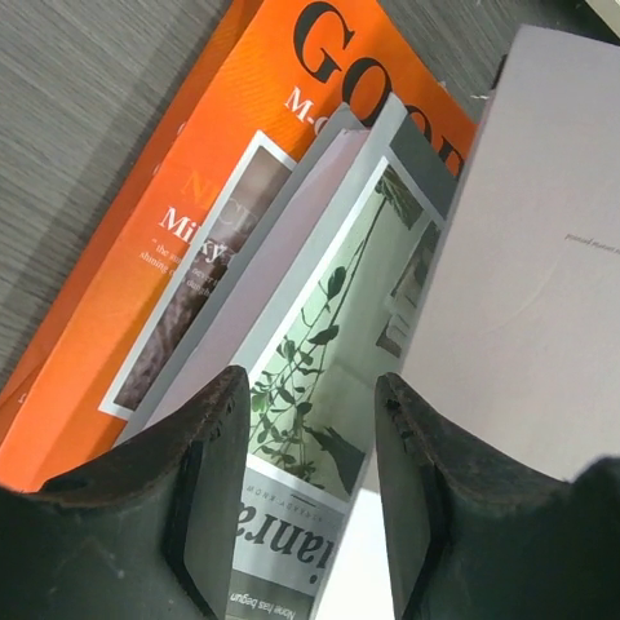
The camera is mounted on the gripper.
are your jaws right of the orange paperback at (146, 233)?
Answer:
yes
Quick one: in the image, is the grey photo-cover book at (327, 297) right of the orange paperback at (146, 233) or left of it?
Answer:
right
